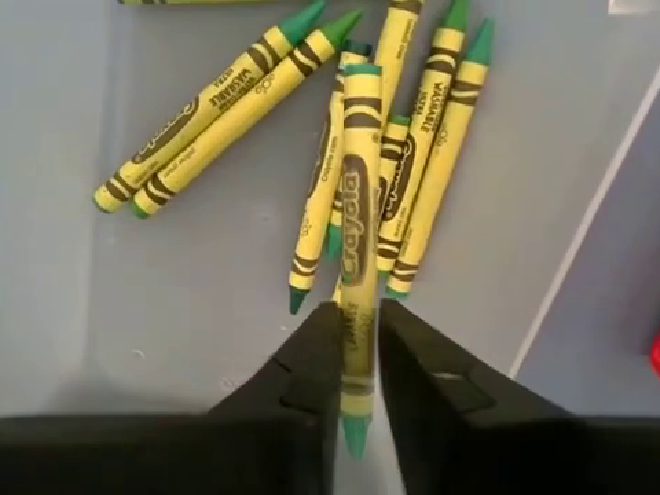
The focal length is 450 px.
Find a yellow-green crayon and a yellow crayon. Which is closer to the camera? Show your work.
Yellow-green crayon: at (323, 41), depth: about 12.5 cm
Yellow crayon: at (363, 123), depth: about 10.0 cm
Depths: 10.0 < 12.5
Closer to the camera: yellow crayon
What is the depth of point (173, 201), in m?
0.149
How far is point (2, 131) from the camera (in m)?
0.140
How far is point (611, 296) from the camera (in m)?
0.171
